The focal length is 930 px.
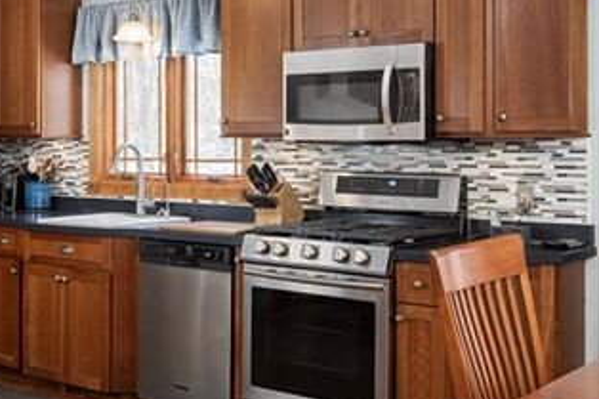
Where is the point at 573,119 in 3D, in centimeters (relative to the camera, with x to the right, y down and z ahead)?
(109, -32, 369)

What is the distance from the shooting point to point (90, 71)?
5640 millimetres

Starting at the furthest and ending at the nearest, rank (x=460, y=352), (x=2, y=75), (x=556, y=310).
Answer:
1. (x=2, y=75)
2. (x=556, y=310)
3. (x=460, y=352)

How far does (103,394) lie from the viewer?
4664 mm

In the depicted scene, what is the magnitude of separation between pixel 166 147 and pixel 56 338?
1213 mm

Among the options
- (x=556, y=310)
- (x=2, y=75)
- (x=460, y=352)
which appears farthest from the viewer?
(x=2, y=75)

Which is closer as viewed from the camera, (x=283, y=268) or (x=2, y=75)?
(x=283, y=268)

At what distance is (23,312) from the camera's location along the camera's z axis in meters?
4.99

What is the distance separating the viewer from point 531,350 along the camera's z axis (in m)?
2.31

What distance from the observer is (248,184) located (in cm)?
474

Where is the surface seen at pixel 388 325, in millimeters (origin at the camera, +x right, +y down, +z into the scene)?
(338, 478, 3571)

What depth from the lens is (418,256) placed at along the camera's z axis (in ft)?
11.4

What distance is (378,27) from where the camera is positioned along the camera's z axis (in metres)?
3.96

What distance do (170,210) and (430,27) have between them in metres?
1.99

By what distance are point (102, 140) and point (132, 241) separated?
1286 millimetres

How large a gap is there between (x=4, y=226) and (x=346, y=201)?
1.96 metres

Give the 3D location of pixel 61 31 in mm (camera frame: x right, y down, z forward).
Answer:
(-1423, -1006, 5530)

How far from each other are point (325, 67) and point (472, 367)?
2.24m

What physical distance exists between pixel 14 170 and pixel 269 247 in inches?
108

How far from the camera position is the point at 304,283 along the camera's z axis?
3.79 metres

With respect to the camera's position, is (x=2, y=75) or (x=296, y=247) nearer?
(x=296, y=247)

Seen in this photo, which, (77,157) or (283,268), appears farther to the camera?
(77,157)

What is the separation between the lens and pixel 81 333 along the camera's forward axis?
4683mm
